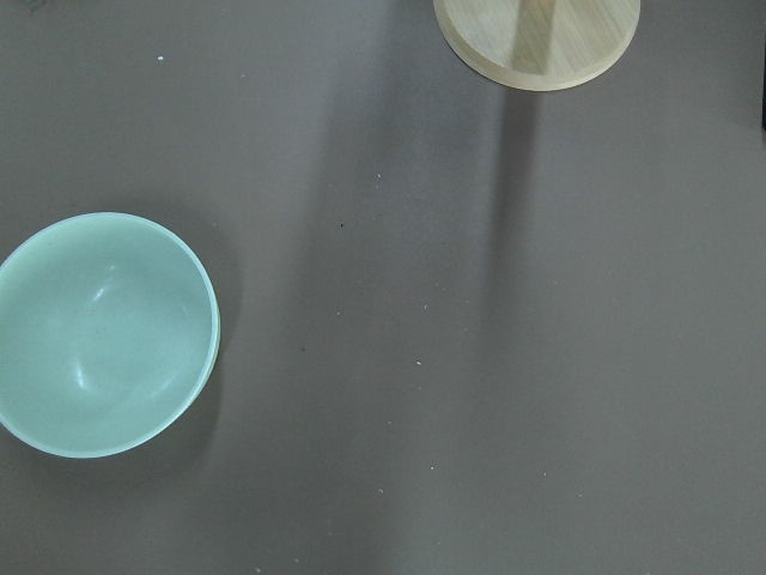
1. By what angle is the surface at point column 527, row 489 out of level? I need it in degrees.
0 deg.
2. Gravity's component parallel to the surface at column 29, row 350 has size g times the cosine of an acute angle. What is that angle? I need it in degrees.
33 deg.
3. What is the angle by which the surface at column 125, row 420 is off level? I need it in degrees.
59 deg.
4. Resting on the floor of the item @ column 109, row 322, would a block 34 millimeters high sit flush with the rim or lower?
Yep.
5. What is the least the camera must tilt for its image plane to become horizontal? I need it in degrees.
12 deg.
